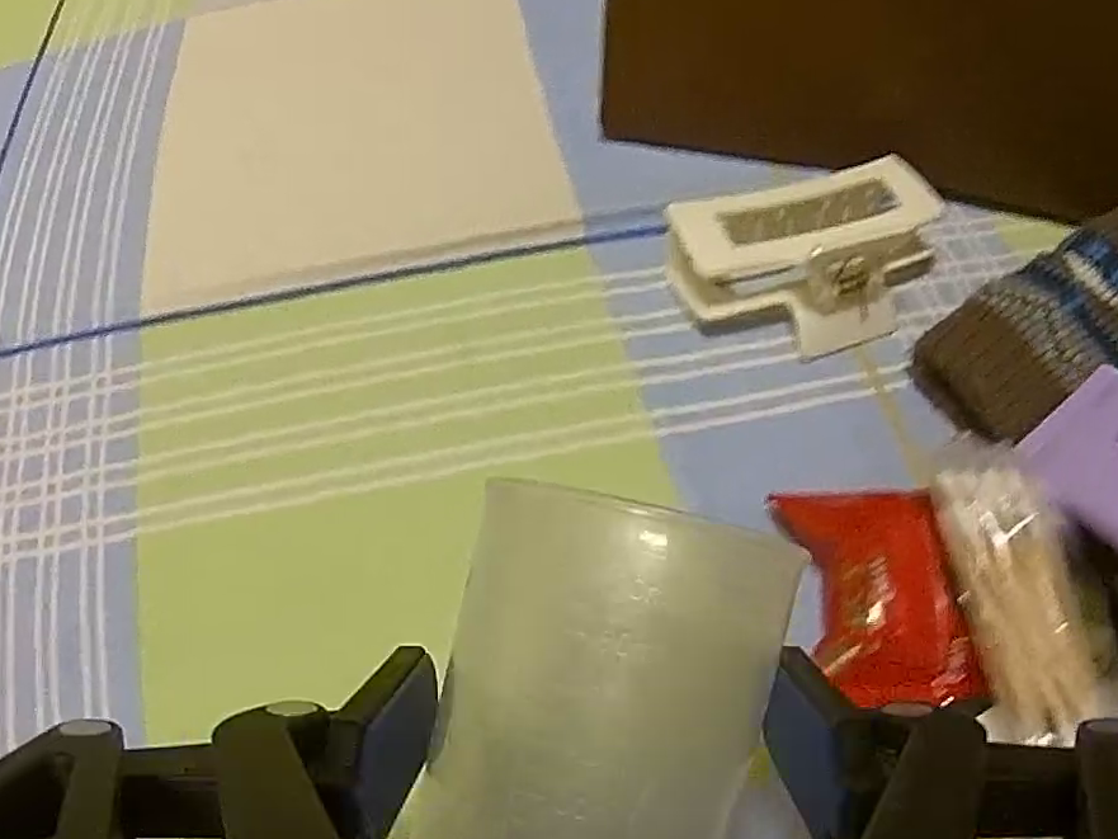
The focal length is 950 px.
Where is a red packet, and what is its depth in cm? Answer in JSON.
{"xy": [897, 641], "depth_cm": 20.3}
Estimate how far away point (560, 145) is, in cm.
31.9
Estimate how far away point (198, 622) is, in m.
0.224
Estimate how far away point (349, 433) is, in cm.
25.6
